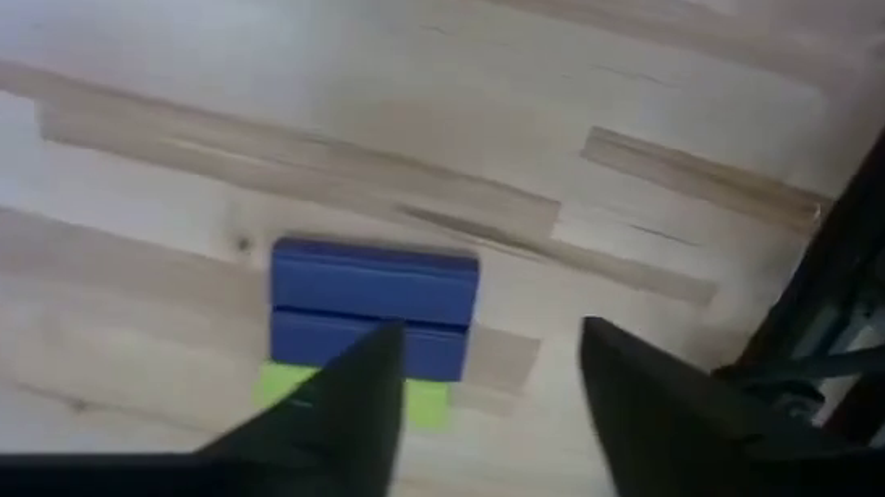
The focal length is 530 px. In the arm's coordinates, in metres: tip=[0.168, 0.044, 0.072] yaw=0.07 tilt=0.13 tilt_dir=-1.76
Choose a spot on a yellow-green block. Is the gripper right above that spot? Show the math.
Yellow-green block: at (431, 415)
Where the gripper would land: (494, 195)
Gap right in the image: about -0.023 m
Gap up in the image: about -0.091 m
Image right, in the arm's axes = (cos(yaw), sin(yaw)) = (cos(0.07), sin(0.07)) = (0.998, 0.070)
Image up, in the arm's axes = (-sin(yaw), cos(yaw)) = (-0.070, 0.998)
Move = gap right * image right + gap up * image up = -0.023 * (0.998, 0.070) + (-0.091) * (-0.070, 0.998) = (-0.017, -0.092) m
Goal = tip + move = (0.168, 0.044) + (-0.017, -0.092) = (0.151, -0.048) m
Length of the move = sqrt((-0.017)^2 + (-0.092)^2) = 0.094 m
Lined up (within 0.02 m)? 0.094 >= 0.02, so no
